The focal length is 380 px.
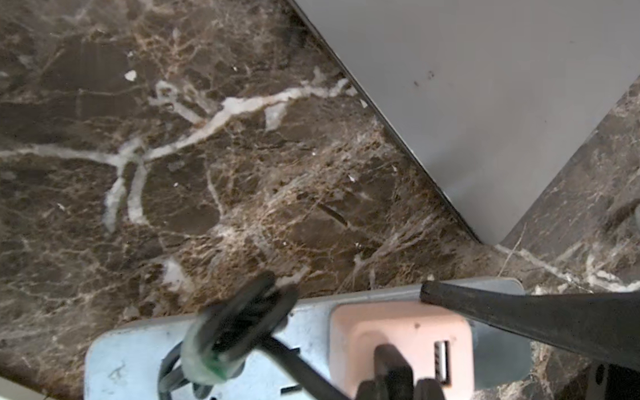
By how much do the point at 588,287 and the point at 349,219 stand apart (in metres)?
0.15

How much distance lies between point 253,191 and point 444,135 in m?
0.09

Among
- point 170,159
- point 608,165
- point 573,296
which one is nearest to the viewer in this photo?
point 573,296

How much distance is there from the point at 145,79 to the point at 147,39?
15 millimetres

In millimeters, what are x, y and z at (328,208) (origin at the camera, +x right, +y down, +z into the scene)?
(5, 3, 181)

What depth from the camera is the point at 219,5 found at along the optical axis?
6.72 inches

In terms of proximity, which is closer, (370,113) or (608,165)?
(370,113)

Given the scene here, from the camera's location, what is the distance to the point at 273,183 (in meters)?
0.18

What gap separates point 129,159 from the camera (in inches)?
6.66

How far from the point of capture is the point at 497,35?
0.17 metres

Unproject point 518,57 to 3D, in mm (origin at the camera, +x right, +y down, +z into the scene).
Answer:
(101, -68, 177)

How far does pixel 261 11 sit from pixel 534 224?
17.3cm

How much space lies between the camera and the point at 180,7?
0.554ft

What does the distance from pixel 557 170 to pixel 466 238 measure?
60 millimetres

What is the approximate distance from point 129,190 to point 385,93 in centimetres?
11.1

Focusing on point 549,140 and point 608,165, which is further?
point 608,165

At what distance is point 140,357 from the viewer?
0.14 m

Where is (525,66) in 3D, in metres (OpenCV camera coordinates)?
(0.105, -0.064, 0.178)

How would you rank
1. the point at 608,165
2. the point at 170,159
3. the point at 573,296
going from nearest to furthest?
1. the point at 573,296
2. the point at 170,159
3. the point at 608,165

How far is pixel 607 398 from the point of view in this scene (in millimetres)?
125

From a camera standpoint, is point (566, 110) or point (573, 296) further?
point (566, 110)

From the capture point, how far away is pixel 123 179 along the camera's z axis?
0.17m

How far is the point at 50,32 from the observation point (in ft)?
0.54
